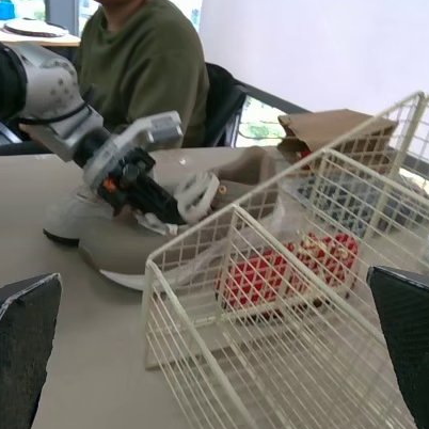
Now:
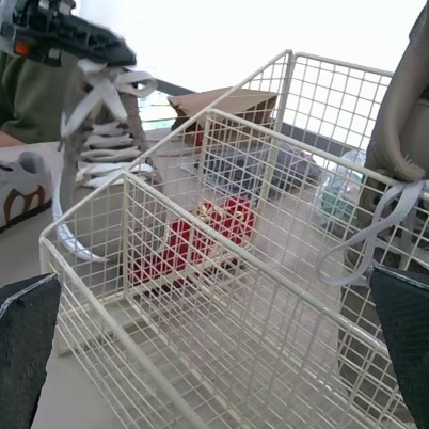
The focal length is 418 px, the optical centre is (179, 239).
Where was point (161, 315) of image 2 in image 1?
[249, 346]
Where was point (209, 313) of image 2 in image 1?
[297, 351]
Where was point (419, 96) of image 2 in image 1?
out of view
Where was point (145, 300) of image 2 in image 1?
[235, 328]
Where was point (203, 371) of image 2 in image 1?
[285, 412]
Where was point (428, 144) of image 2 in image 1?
out of view
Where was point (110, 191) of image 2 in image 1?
[220, 222]
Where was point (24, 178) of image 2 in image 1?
hidden
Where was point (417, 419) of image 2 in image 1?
on the gripper
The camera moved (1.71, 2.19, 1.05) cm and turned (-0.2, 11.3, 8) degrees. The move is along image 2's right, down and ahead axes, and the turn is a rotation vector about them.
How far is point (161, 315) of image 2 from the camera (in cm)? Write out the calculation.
Same point in image 1: (249, 346)
Lens distortion: small
Corrected for the turn = (249, 346) rotated by (0.2, -11.3, -8) degrees = (180, 338)
Shift in y = 338 - 315 = 23 px
Pixels from centre = 338 - 239 = 99 px
Depth = (focal length * move down - pixels from centre * move ahead) / shift = (418 * 2.19 - 99 * 1.05) / 23 = (915.42 - 103.95) / 23 = 811.47 / 23 = 35.3 cm
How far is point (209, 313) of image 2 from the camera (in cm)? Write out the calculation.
Same point in image 1: (297, 351)
Lens distortion: small
Corrected for the turn = (297, 351) rotated by (0.2, -11.3, -8) degrees = (225, 334)
Shift in y = 334 - 313 = 21 px
Pixels from centre = 334 - 239 = 95 px
Depth = (focal length * move down - pixels from centre * move ahead) / shift = (418 * 2.19 - 95 * 1.05) / 21 = (915.42 - 99.75) / 21 = 815.67 / 21 = 38.8 cm
